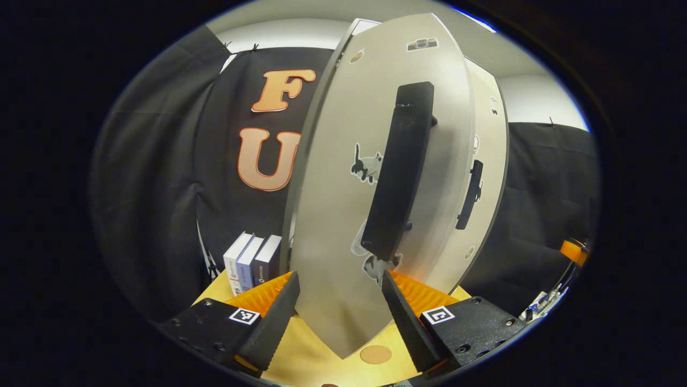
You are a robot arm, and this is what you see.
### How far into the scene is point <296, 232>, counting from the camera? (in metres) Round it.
0.30 m

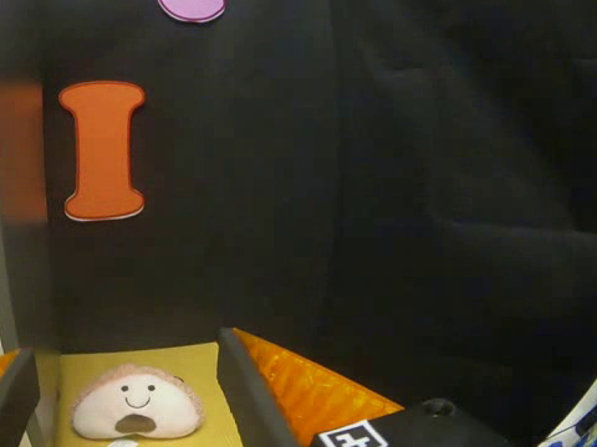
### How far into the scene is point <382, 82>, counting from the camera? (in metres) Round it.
0.91 m

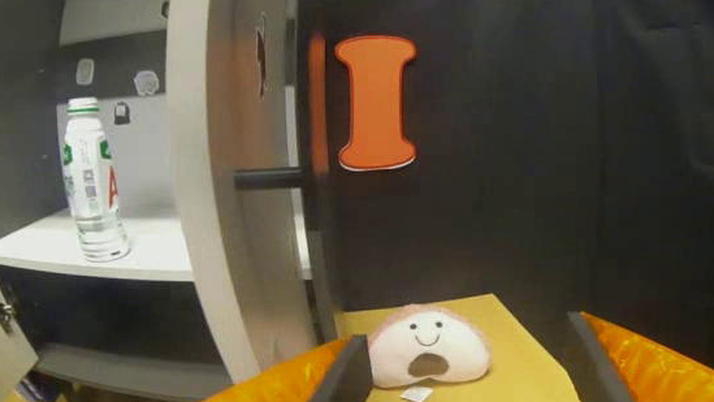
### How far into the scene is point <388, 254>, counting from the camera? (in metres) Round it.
1.00 m

